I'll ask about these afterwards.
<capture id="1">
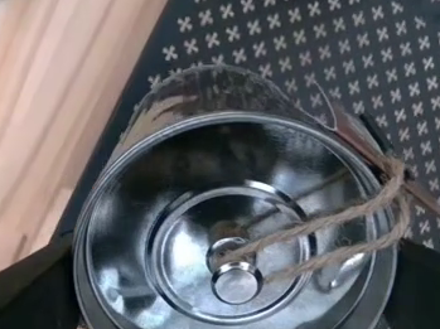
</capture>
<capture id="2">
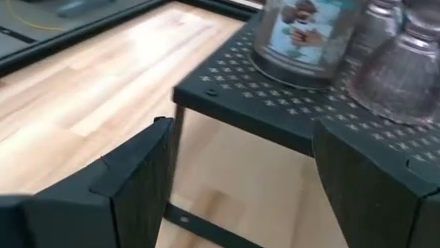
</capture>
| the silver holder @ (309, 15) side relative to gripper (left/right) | right |
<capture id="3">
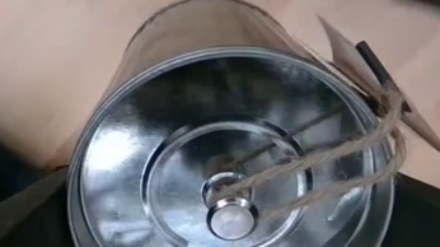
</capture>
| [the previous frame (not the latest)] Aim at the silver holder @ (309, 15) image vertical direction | up |
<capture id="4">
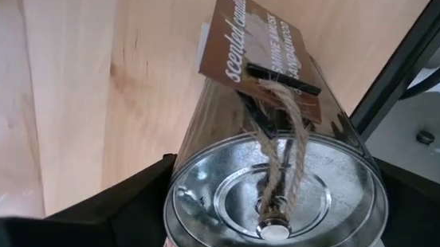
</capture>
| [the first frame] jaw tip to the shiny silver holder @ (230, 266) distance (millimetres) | 15 |
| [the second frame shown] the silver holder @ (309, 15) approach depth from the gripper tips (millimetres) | 126 |
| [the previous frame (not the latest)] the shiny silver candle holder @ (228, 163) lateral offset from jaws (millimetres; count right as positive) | -2 |
